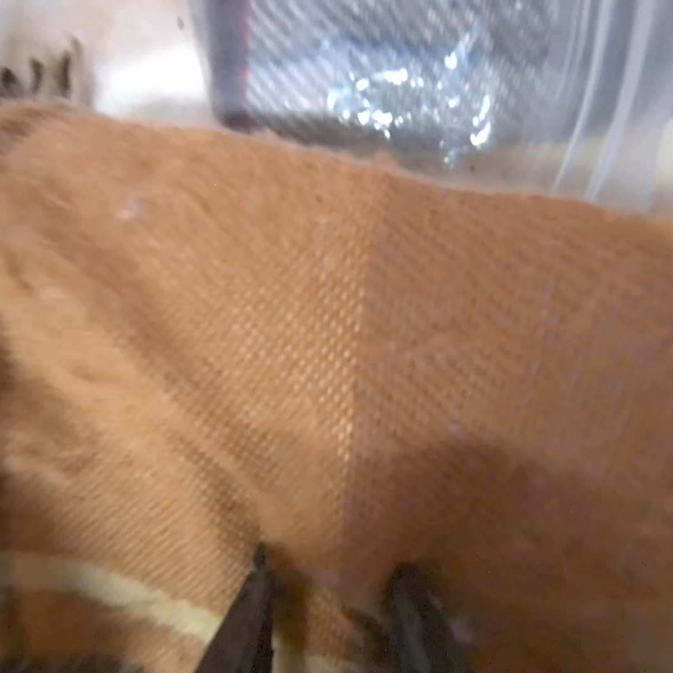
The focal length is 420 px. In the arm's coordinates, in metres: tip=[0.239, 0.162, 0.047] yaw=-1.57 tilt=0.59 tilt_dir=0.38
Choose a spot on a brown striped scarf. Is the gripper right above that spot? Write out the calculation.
Brown striped scarf: at (203, 341)
Going straight down, the gripper lands at: (326, 608)
Offset right in the image ≈ -0.022 m
Offset up in the image ≈ 0.055 m
Image right, in the arm's axes = (cos(yaw), sin(yaw)) = (cos(-1.57), sin(-1.57)) = (0.001, -1.000)
Image up, in the arm's axes = (-sin(yaw), cos(yaw)) = (1.000, 0.001)
Move = offset right × image right + offset up × image up = -0.022 × (0.001, -1.000) + 0.055 × (1.000, 0.001) = (0.055, 0.022) m
New position = tip + move = (0.239, 0.162) + (0.055, 0.022) = (0.294, 0.184) m
Distance to move = √(0.055² + 0.022²) = 0.059 m
Lined up (within 0.02 m)? 0.059 ≥ 0.02, so no
